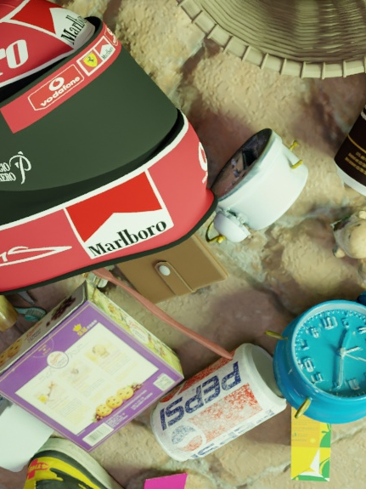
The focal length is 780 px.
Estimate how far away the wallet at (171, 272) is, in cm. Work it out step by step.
Opposite edges: (132, 287), (215, 255)
Real size ≈ 8.6 cm
Size in pixels = √((215 - 132)² + (287 - 255)²) = 89 px
Depth = focal length · real size / size in pixels = 780 · 8.6 / 89 = 75.4 cm
